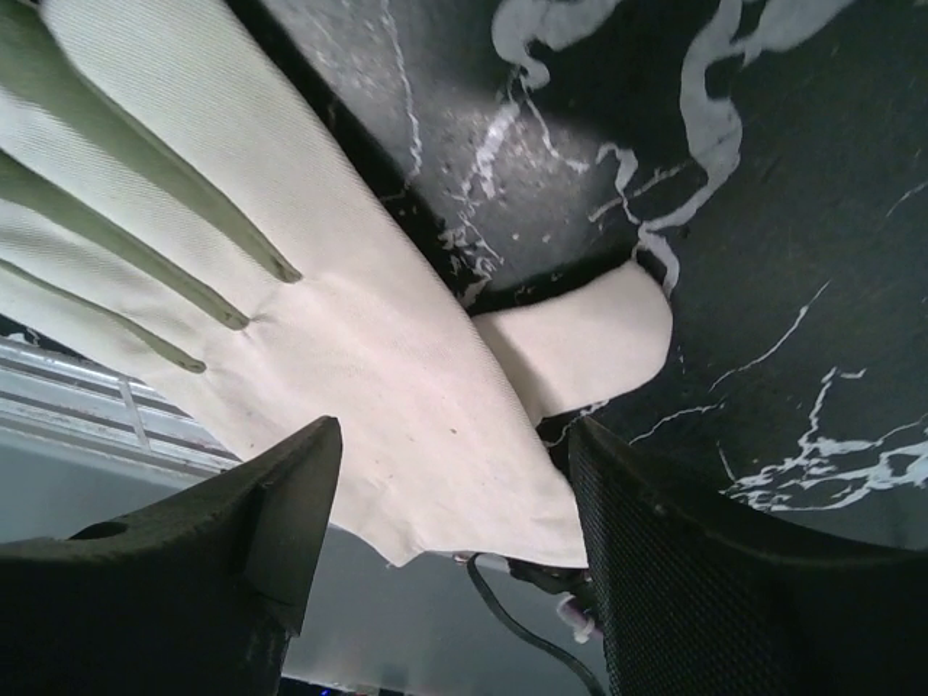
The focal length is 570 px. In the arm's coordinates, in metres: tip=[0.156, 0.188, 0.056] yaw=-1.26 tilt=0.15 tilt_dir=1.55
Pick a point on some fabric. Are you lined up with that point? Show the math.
Fabric: pixel (195, 238)
Spot straight below the gripper: (471, 346)
Offset right in the picture ≈ -0.077 m
Offset up in the picture ≈ 0.030 m
Picture right, in the arm's axes = (cos(yaw), sin(yaw)) = (cos(-1.26), sin(-1.26)) = (0.306, -0.952)
Picture up, in the arm's axes = (-sin(yaw), cos(yaw)) = (0.952, 0.306)
Move = offset right * picture right + offset up * picture up = -0.077 * (0.306, -0.952) + 0.030 * (0.952, 0.306) = (0.005, 0.082) m
Target = tip + move = (0.156, 0.188) + (0.005, 0.082) = (0.161, 0.270) m
Distance to move = sqrt(0.005^2 + 0.082^2) = 0.082 m
Lined up (within 0.02 m)? 0.082 >= 0.02, so no
